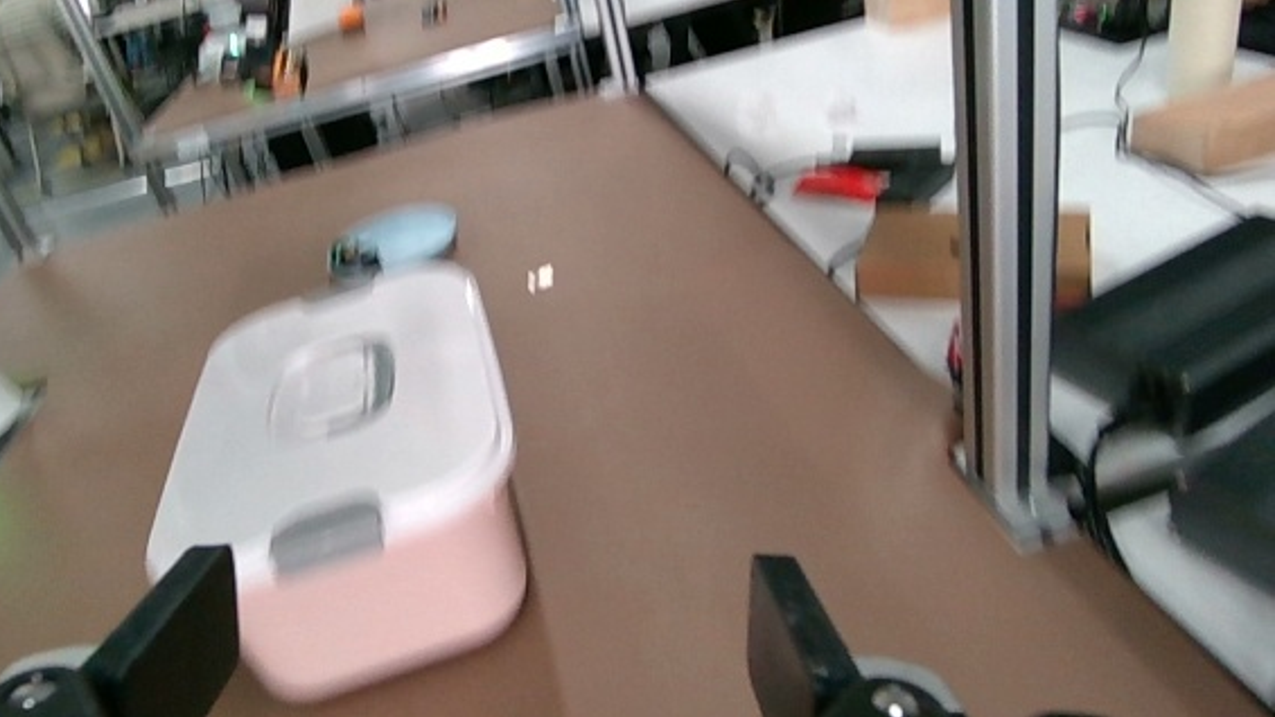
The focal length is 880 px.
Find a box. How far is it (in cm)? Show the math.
Location: (344, 452)
Edges: (149, 541), (513, 444)
Apparent size = √((513 - 149)² + (541 - 444)²) = 377 px
Real size ≈ 22.8 cm
Distance from the camera = focal length × real size / apparent size = 880 × 22.8 / 377 = 53.2 cm
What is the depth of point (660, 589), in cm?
60.6
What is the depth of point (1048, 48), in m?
0.450
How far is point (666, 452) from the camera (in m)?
0.729
